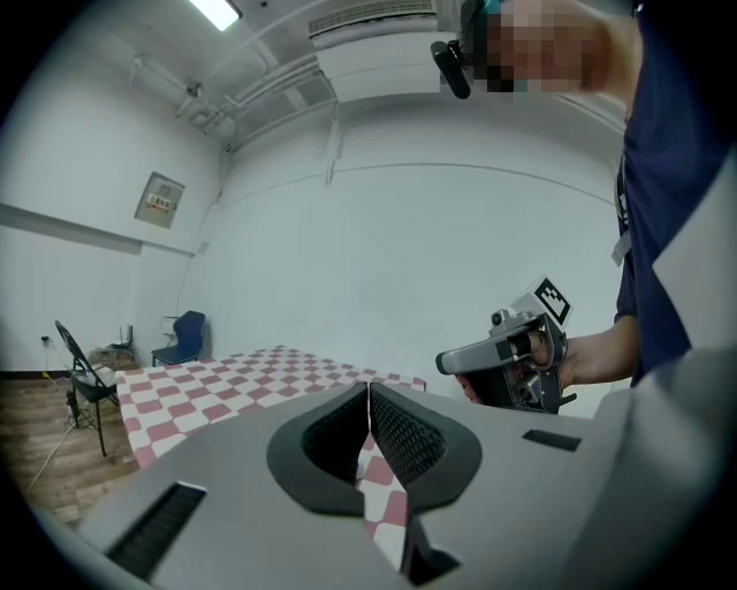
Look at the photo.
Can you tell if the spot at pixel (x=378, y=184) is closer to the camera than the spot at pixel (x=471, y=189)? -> no
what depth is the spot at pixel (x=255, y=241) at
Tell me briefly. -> 1362 millimeters from the camera.
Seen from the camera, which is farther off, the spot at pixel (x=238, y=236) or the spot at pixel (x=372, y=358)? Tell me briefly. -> It would be the spot at pixel (x=238, y=236).
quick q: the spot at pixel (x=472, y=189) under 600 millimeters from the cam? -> no
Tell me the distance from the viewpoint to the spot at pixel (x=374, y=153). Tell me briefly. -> Approximately 1101 millimeters.
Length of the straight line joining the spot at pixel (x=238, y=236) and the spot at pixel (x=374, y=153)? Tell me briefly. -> Estimated: 1465 millimeters.
